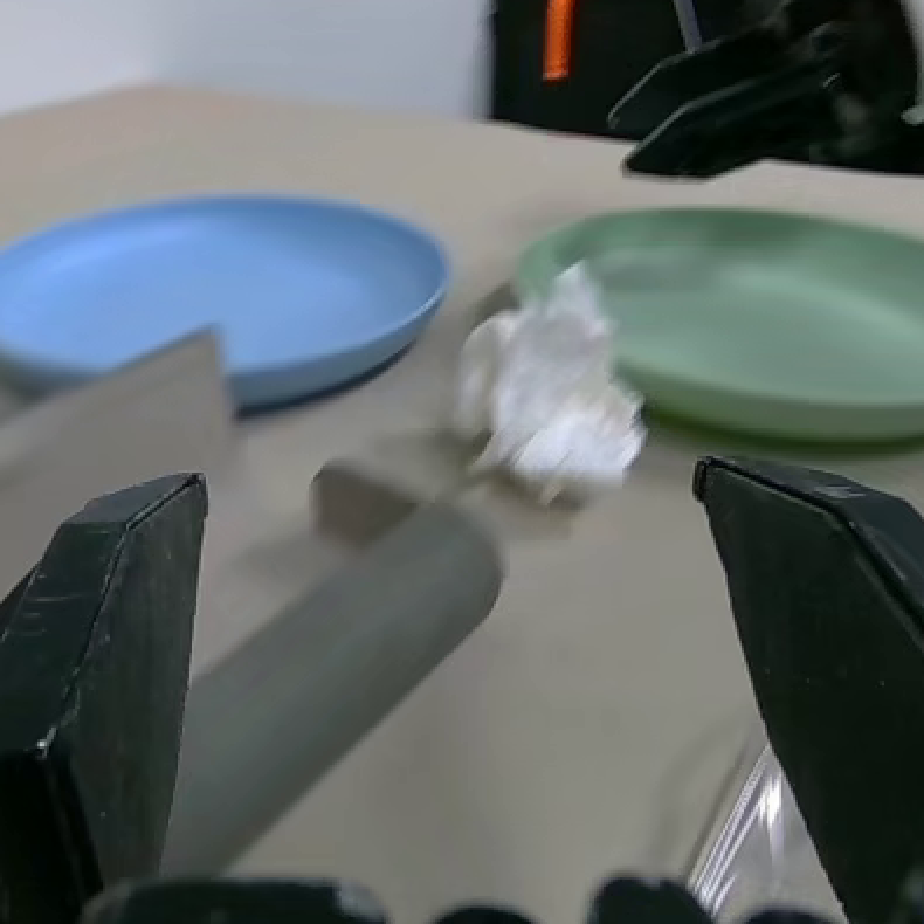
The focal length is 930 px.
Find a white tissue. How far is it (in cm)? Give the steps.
Location: (539, 389)
Edges: (503, 315), (592, 492)
Size in the image = sqrt((592 - 503)**2 + (492 - 315)**2) = 198 px
True size ~ 6.0 cm
Depth = focal length * true size / size in the image = 930 * 6.0 / 198 = 28.2 cm
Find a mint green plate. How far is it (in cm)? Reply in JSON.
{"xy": [768, 321], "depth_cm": 37.5}
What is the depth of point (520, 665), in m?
0.211
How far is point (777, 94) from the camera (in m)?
0.346
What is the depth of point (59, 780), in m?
0.060
